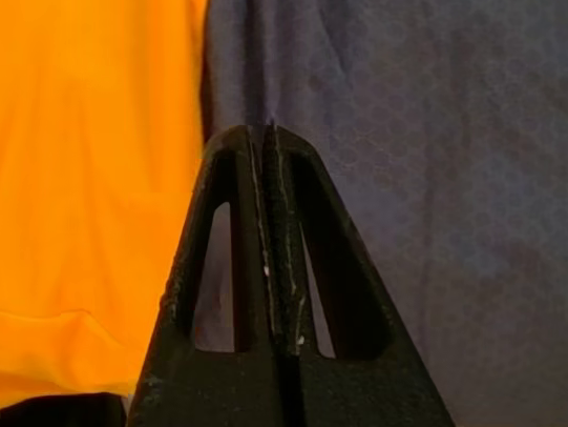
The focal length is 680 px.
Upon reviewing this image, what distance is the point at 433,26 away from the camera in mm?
266

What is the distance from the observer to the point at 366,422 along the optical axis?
79 mm

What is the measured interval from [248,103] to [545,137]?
0.382 ft

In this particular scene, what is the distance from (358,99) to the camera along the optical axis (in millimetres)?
268

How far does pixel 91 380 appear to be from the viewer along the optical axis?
1.057 ft

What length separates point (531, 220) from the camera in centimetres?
28.4

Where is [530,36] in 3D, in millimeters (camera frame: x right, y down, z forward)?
(93, -68, 270)

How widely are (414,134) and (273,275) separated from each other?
0.606ft

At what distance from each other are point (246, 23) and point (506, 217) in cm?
12.9

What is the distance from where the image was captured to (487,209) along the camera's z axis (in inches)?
11.12

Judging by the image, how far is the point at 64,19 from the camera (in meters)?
0.262

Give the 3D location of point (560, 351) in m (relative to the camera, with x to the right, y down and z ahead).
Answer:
(0.114, 0.058, 0.306)

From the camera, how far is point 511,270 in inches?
11.42

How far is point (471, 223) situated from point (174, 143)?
0.402 ft

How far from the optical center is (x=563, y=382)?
1.040 ft

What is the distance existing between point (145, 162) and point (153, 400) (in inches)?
7.64

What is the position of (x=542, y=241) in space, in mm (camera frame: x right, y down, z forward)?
(101, 11, 287)

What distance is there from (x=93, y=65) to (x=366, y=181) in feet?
0.387
